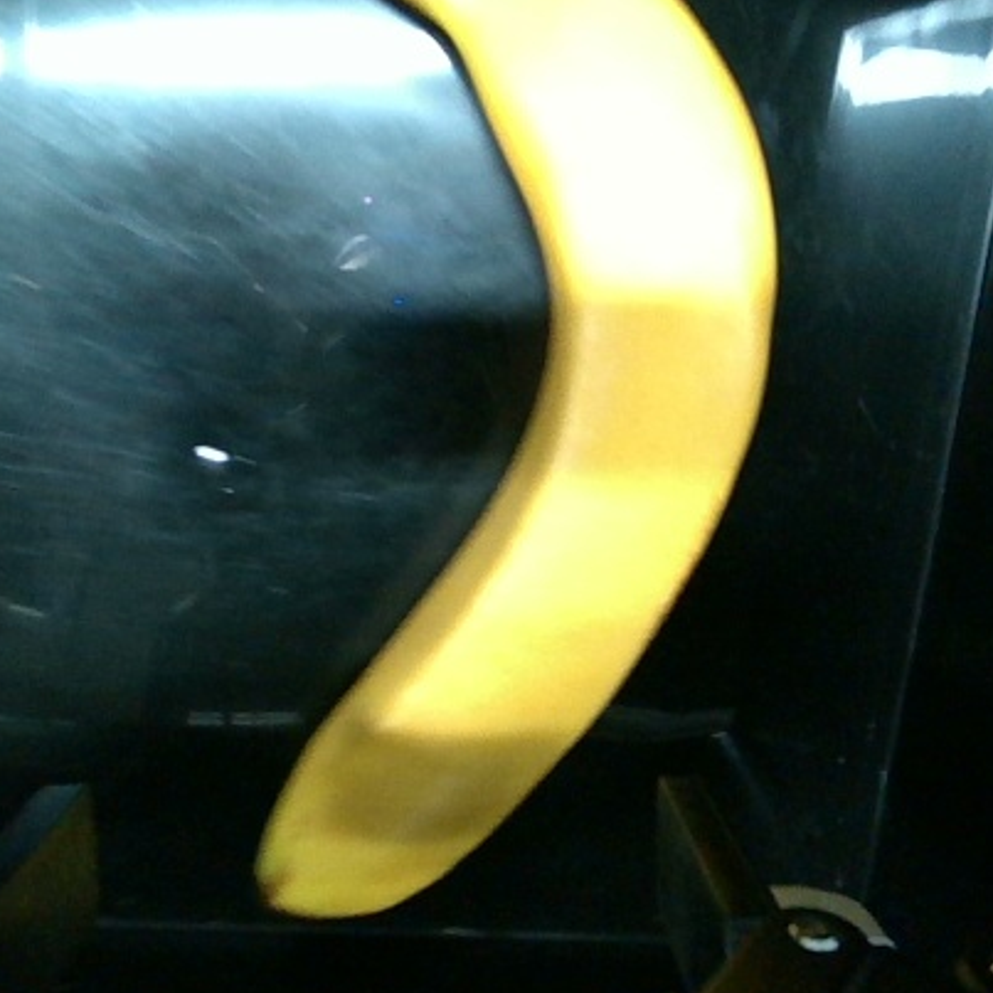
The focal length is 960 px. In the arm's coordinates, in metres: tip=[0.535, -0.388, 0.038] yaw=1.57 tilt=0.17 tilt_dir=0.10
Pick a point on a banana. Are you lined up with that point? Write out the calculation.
Banana: pixel (607, 92)
Going straight down, the gripper lands at: (383, 764)
Error right in the picture ≈ 0.040 m
Error up in the picture ≈ 0.117 m
Picture right, in the arm's axes = (cos(yaw), sin(yaw)) = (cos(1.57), sin(1.57)) = (0.001, 1.000)
Picture up, in the arm's axes = (-sin(yaw), cos(yaw)) = (-1.000, 0.001)
Move = error right · picture right + error up · picture up = 0.040 · (0.001, 1.000) + 0.117 · (-1.000, 0.001) = (-0.117, 0.040) m
New position = tip + move = (0.535, -0.388) + (-0.117, 0.040) = (0.418, -0.348) m
Distance to move = √((-0.117)² + 0.040²) = 0.124 m
Lined up (within 0.02 m)? 0.124 ≥ 0.02, so no
